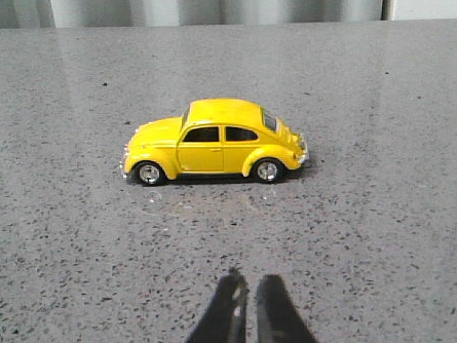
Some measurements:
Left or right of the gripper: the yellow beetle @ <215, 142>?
Left.
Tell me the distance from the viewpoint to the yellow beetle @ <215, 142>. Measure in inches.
11.1 inches.
